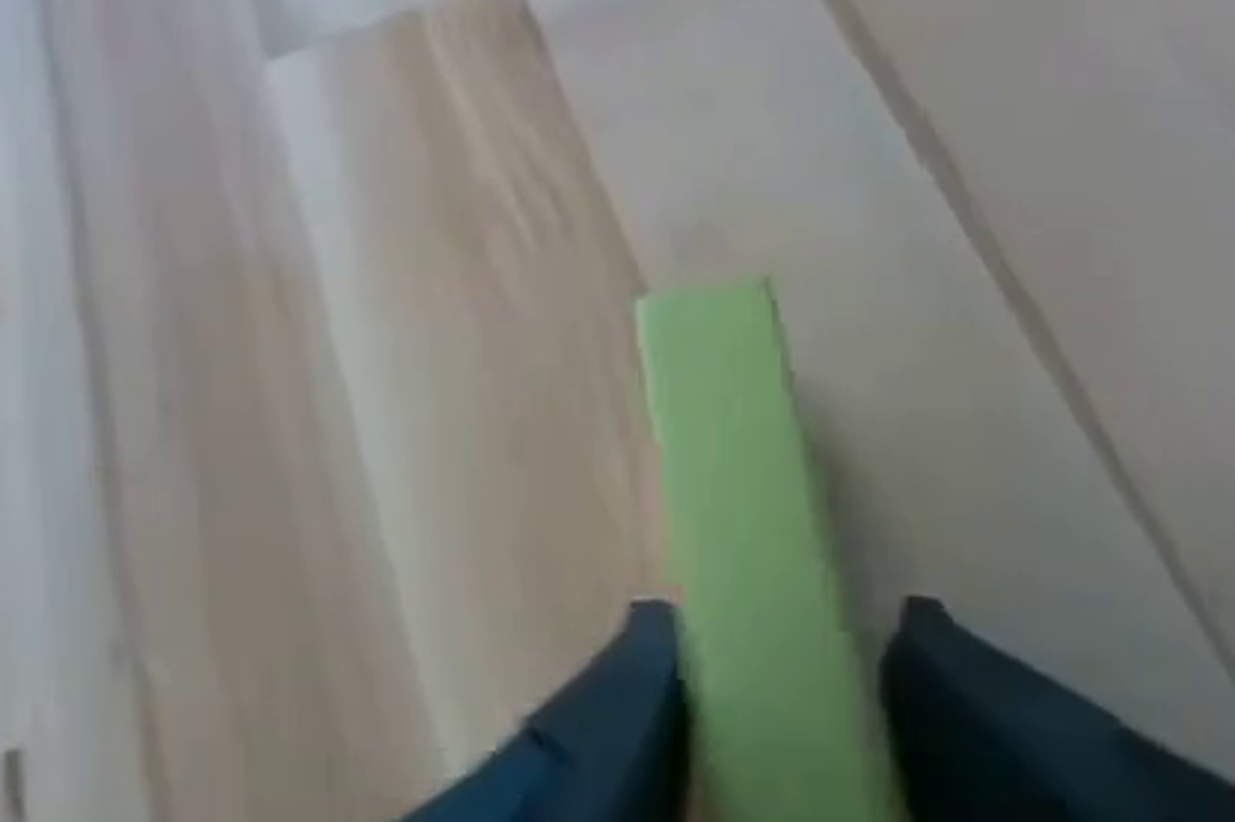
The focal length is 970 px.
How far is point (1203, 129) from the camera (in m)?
0.14
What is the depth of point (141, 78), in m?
0.16
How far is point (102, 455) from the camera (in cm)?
13.1
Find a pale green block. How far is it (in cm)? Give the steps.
Position in the image: (794, 764)
Edges: (684, 622), (837, 585)
Size in pixels = √((837 - 684)² + (622 - 585)²) = 157 px
Physical size ≈ 1.4 cm
Distance = focal length × physical size / size in pixels = 970 × 1.4 / 157 = 8.6 cm
